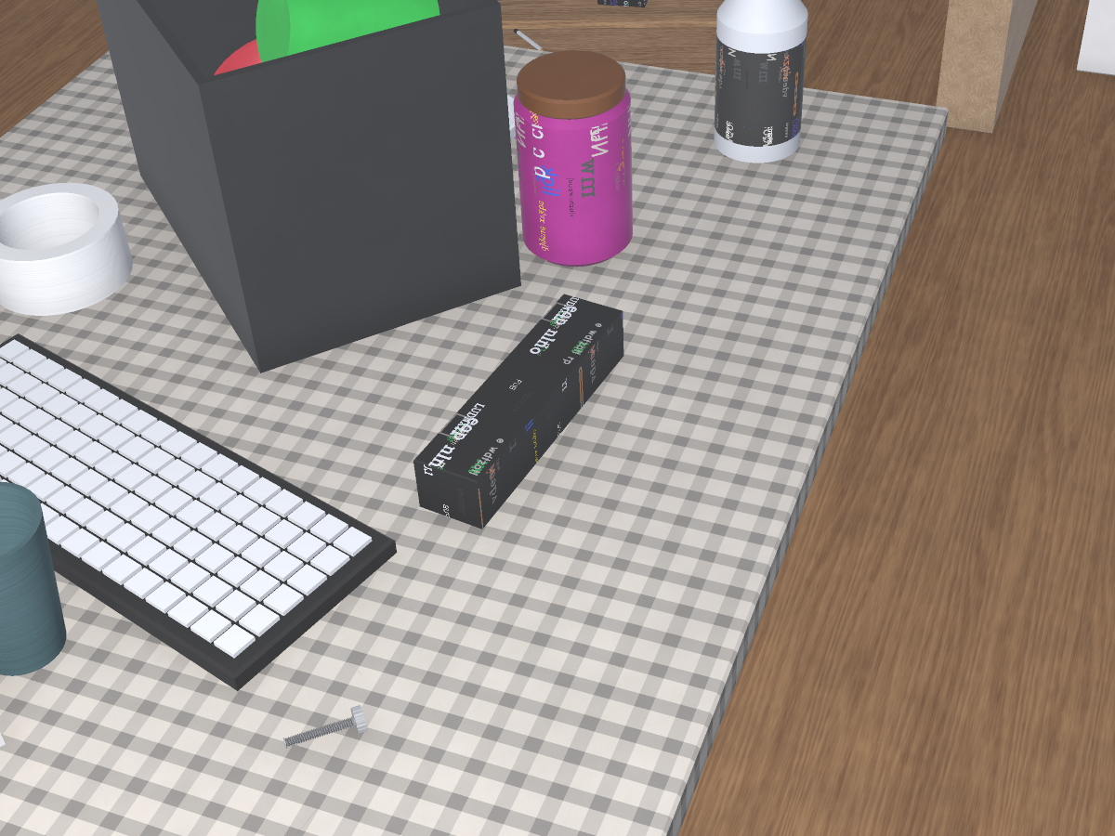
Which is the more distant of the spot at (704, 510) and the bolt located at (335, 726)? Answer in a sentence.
Looking at the spot at (704, 510) and the bolt located at (335, 726), the one further back is the spot at (704, 510).

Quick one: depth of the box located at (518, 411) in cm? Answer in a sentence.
The distance from the camera to the box located at (518, 411) comes out to 96 centimetres.

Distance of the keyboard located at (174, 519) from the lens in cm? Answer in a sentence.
The distance between the lens and the keyboard located at (174, 519) is 94 centimetres.

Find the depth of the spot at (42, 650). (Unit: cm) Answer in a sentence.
From the lens, the spot at (42, 650) is about 87 centimetres away.

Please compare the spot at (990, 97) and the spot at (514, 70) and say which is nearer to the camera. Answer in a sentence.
Between the spot at (514, 70) and the spot at (990, 97), the nearer to the camera turns out to be the spot at (514, 70).

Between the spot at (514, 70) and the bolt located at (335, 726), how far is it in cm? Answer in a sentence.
The 3D distance between the bolt located at (335, 726) and the spot at (514, 70) comes to 74 centimetres.

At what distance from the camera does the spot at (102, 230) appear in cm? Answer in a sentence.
Looking through the camera, the spot at (102, 230) is about 113 centimetres away.

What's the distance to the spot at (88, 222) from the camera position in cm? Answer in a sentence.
The spot at (88, 222) lies at roughly 118 centimetres from the camera.

